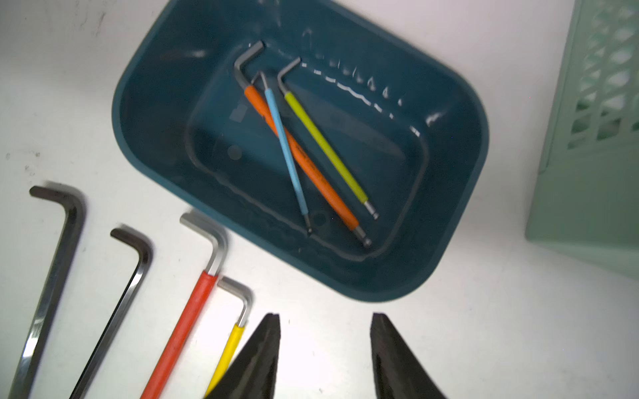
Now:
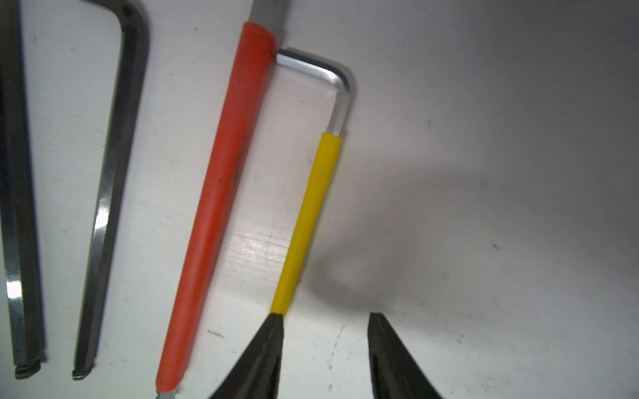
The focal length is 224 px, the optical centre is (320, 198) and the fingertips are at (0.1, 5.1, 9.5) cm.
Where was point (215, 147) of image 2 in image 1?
[178, 323]
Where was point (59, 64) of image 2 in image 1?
[95, 265]
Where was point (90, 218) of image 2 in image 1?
[85, 357]
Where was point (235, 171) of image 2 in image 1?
[185, 339]
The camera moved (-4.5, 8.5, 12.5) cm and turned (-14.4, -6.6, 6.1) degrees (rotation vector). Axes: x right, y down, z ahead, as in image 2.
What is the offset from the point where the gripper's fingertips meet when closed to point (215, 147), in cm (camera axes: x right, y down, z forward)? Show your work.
In image 1: (178, 323)
Lens distortion: small, but non-square pixels can throw off triangulation
Estimated depth ≈ 10.2 cm
Right of the camera = (x − centre x) × depth / focal length = (215 − 320) × 10.2 / 224 = -4.8 cm
Down from the camera = (y − centre y) × depth / focal length = (147 − 198) × 10.2 / 224 = -2.3 cm
Offset = (right, down, depth) − fingertips = (-4.8, -2.3, 10.2) − (0.1, 5.1, 9.5) = (-4.9, -7.4, 0.7) cm
Between the fingers? no
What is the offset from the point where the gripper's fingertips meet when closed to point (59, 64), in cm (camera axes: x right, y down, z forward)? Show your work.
In image 1: (95, 265)
Lens distortion: small, but non-square pixels can throw off triangulation
Estimated depth ≈ 11.2 cm
Right of the camera ≈ -13.1 cm
Down from the camera ≈ -6.3 cm
Offset = (right, down, depth) − fingertips = (-13.1, -6.3, 11.2) − (0.1, 5.1, 9.5) = (-13.2, -11.4, 1.7) cm
Between the fingers? no
